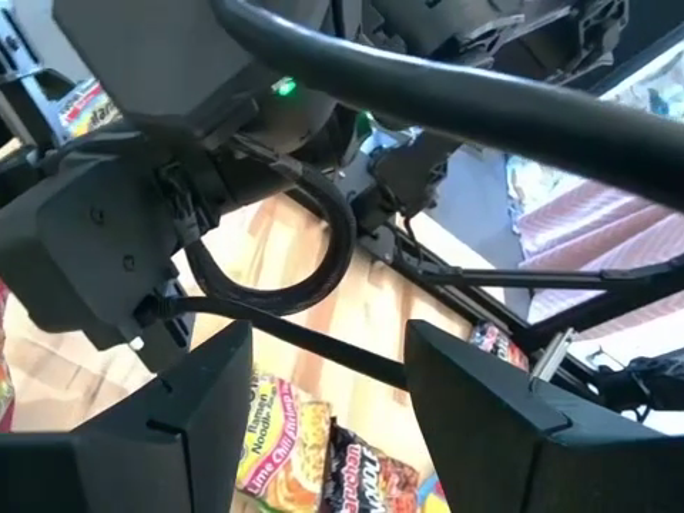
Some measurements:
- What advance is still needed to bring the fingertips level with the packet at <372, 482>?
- I'd say 10.2 in.
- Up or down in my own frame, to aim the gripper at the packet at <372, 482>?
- The gripper should go down.
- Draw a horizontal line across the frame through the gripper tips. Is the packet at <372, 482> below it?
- Yes.
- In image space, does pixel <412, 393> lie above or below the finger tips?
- In the image, pixel <412, 393> is below the finger tips.
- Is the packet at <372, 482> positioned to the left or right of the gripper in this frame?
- Right for the packet at <372, 482>.
